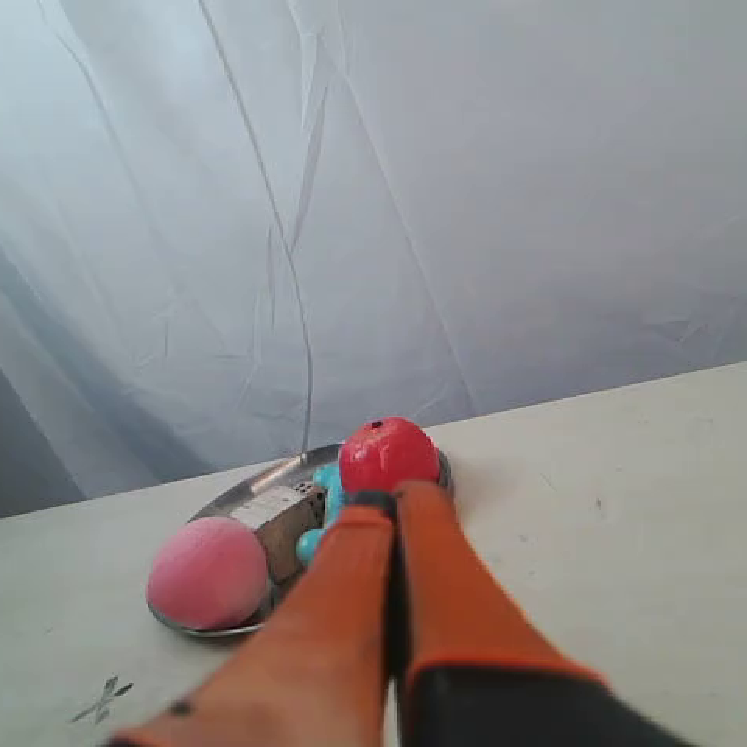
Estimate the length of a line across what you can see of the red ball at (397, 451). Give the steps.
Real size ≈ 7.5 cm
Endpoints: (339, 465), (432, 444)
Size in pixels = √((432 − 339)² + (465 − 444)²) = 95 px
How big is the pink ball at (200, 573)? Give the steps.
Real size ≈ 7.8 cm
Endpoints: (151, 573), (266, 573)
Size in pixels = 266 − 151 = 115 px
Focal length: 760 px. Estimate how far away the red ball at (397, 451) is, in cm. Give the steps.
Distance = focal length × real size ÷ size in pixels = 760 × 7.5 ÷ 95 = 60.0 cm
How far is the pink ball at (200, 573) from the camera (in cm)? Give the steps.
Distance = focal length × real size ÷ size in pixels = 760 × 7.8 ÷ 115 = 51.5 cm
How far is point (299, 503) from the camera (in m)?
0.594
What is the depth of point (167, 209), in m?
0.901
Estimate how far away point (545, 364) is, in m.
0.837
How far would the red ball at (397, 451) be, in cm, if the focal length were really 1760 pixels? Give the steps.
Distance = focal length × real size ÷ size in pixels = 1760 × 7.5 ÷ 95 = 138.9 cm
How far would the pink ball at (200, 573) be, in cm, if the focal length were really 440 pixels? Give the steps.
Distance = focal length × real size ÷ size in pixels = 440 × 7.8 ÷ 115 = 29.8 cm
